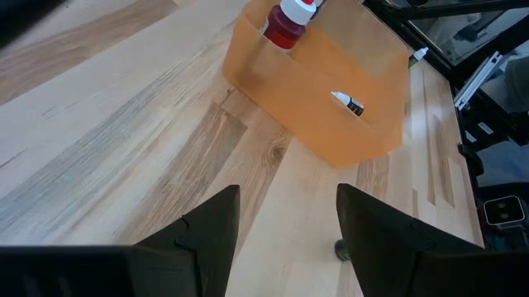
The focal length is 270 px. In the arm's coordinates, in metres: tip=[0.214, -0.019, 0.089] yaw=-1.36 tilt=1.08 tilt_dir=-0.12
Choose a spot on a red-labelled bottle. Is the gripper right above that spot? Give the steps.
Red-labelled bottle: at (291, 13)
Spot straight below the gripper: (204, 254)
Gap right in the image ≈ 0.010 m
Gap up in the image ≈ 0.162 m
Image right, in the arm's axes = (cos(yaw), sin(yaw)) = (cos(-1.36), sin(-1.36)) = (0.209, -0.978)
Image up, in the arm's axes = (-sin(yaw), cos(yaw)) = (0.978, 0.209)
Move = gap right × image right + gap up × image up = 0.010 × (0.209, -0.978) + 0.162 × (0.978, 0.209) = (0.161, 0.024) m
New position = tip + move = (0.214, -0.019) + (0.161, 0.024) = (0.375, 0.005) m
Length of the move = √(0.161² + 0.024²) = 0.163 m
Lined up (within 0.02 m)? 0.163 ≥ 0.02, so no
